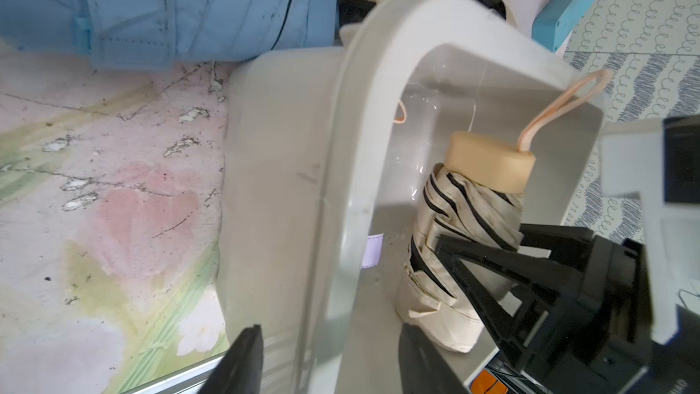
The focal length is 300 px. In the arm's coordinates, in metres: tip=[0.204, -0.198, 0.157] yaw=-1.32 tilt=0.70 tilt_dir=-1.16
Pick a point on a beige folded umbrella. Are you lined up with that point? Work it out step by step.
Beige folded umbrella: at (439, 314)
Spot straight below the gripper: (331, 344)
Offset right in the picture: about 0.135 m
Offset up in the picture: about -0.097 m (measured in the arm's xy plane; from this camera angle, the point appears above the landing spot)
Picture right, in the arm's axes = (cos(yaw), sin(yaw)) = (cos(-1.32), sin(-1.32)) = (0.248, -0.969)
Picture up, in the arm's axes = (-sin(yaw), cos(yaw)) = (0.969, 0.248)
Move = offset right * picture right + offset up * picture up = 0.135 * (0.248, -0.969) + (-0.097) * (0.969, 0.248) = (-0.061, -0.155) m
Goal = tip + move = (0.204, -0.198) + (-0.061, -0.155) = (0.143, -0.353) m
Length of the move = sqrt((-0.061)^2 + (-0.155)^2) = 0.167 m
Lined up (within 0.02 m)? 0.167 >= 0.02, so no
